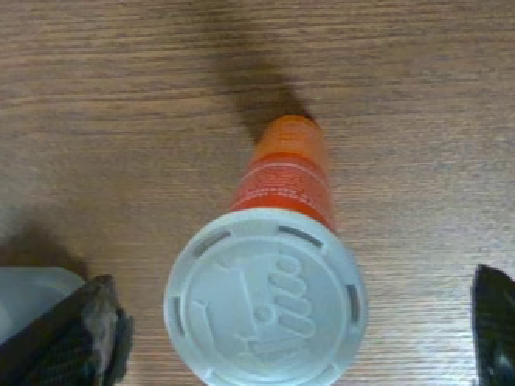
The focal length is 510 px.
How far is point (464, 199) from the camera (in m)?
0.216
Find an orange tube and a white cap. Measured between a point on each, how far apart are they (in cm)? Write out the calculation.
Orange tube: pixel (284, 182), depth ~ 11.2 cm
White cap: pixel (267, 309), depth ~ 8.2 cm
Offset across the image ~ 1.7 cm
Depth offset = 11.2 - 8.2 = 3.0 cm
Straight-line distance = sqrt(offset across the image**2 + depth offset**2) = sqrt(1.7**2 + 3.0**2) = 3.4 cm
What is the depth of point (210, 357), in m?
0.084
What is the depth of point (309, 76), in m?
0.212
